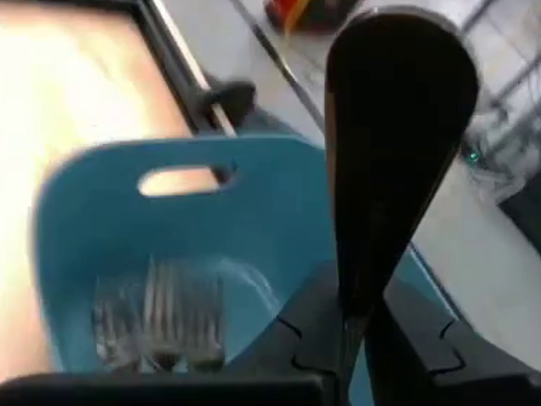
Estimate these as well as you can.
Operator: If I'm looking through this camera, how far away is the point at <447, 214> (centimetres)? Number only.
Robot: 207.8
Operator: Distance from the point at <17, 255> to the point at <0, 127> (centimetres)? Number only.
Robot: 10.4
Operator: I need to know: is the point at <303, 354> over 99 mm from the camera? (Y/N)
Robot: N
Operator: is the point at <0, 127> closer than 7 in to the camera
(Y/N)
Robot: N
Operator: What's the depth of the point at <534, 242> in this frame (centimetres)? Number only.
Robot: 222.3
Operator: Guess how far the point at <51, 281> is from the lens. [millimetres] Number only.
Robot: 217
